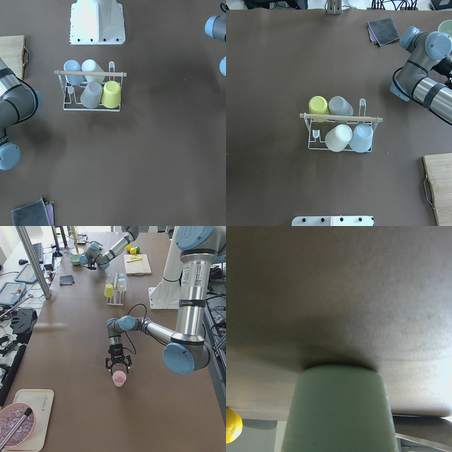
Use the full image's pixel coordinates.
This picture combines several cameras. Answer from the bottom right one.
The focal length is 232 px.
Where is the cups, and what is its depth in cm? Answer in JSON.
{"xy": [342, 412], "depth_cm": 11.6}
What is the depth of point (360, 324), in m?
0.088
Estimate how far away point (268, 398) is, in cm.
30.3
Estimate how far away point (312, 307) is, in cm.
7.9
